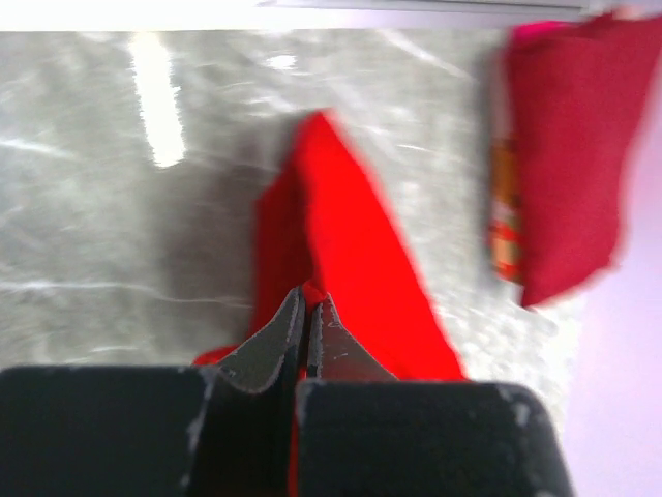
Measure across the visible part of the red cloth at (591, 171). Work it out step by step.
True span ≈ 24.4 cm
Opposite edges: (582, 24), (598, 269)
Span in the image = √((598 − 582)² + (269 − 24)²) = 246 px
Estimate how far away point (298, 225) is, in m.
0.272
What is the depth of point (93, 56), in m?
0.223
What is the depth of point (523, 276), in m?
0.410
